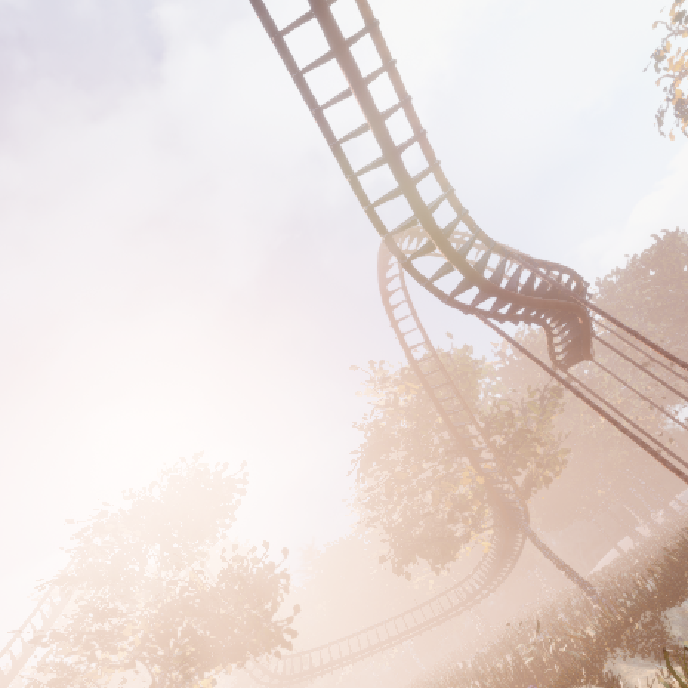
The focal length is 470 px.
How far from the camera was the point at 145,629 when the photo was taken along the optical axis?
66.8 ft

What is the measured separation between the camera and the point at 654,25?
3535 centimetres

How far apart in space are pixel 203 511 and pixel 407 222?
2022cm

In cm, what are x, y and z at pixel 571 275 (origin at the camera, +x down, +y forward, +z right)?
(-251, 1693, 798)

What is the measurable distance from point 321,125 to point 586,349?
15.5 meters

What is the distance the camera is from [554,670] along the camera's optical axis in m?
22.0

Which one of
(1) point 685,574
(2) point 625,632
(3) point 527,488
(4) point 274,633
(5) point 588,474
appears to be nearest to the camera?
(2) point 625,632

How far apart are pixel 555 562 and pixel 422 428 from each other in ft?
36.4

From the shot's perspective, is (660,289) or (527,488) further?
(660,289)

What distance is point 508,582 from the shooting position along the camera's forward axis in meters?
69.6

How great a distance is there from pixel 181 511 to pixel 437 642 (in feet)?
240

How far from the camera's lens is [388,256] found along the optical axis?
97.1ft

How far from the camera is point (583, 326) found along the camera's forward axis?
750 inches

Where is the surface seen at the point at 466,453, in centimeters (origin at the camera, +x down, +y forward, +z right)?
(631, 2943, 724)

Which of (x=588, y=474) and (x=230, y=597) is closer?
(x=230, y=597)

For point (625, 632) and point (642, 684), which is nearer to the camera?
point (642, 684)

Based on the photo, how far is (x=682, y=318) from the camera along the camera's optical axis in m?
74.2

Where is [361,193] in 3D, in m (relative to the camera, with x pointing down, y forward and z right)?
(-4.12, 12.44, 0.46)

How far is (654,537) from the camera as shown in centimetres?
5979

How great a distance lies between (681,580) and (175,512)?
21.2 metres

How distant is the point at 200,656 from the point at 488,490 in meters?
17.4

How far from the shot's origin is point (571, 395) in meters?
74.9

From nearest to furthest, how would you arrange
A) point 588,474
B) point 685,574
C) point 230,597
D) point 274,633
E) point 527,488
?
point 685,574
point 230,597
point 274,633
point 527,488
point 588,474
